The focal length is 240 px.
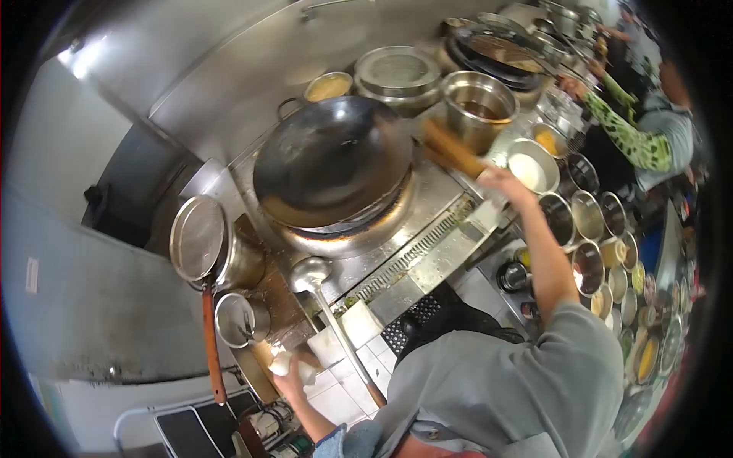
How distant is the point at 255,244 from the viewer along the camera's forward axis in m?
0.71

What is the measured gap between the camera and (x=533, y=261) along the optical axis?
343 mm

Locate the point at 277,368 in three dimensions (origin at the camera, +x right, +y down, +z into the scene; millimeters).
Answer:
(-192, 336, 478)

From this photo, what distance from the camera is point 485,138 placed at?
598 millimetres

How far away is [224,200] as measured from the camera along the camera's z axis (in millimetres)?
818

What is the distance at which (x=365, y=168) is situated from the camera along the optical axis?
691mm

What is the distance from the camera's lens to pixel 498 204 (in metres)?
0.44

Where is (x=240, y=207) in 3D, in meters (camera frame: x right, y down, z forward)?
(-0.423, -0.088, 0.788)

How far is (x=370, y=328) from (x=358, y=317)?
4.3cm

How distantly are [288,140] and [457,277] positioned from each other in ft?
3.73

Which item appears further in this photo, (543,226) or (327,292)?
(327,292)

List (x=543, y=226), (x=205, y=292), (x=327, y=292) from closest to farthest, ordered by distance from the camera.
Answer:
1. (x=543, y=226)
2. (x=205, y=292)
3. (x=327, y=292)

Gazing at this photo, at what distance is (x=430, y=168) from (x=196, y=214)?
0.75 metres

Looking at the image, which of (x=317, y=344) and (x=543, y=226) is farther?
(x=317, y=344)

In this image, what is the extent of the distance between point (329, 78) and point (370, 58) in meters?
0.19

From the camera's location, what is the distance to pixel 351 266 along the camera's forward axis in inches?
27.79

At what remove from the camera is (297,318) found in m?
0.62

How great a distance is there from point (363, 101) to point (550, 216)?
672 mm

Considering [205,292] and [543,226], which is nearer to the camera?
[543,226]

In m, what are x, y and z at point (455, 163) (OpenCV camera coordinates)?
(0.240, -0.166, 0.513)

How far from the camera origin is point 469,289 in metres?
1.14

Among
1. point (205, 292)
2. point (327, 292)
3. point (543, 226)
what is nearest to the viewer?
point (543, 226)

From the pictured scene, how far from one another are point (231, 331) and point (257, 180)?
462 millimetres
